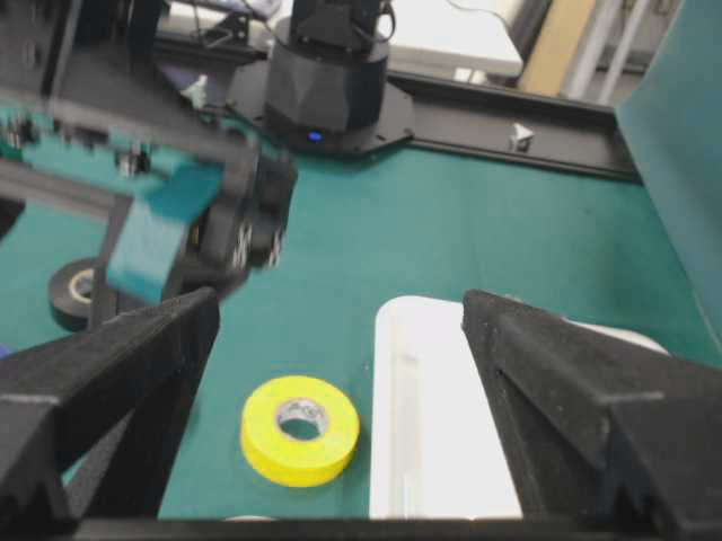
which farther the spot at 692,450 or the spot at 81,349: spot at 81,349
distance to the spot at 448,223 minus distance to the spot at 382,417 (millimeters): 243
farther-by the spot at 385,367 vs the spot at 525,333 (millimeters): 350
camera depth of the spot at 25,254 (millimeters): 547
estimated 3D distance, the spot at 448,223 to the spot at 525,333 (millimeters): 567
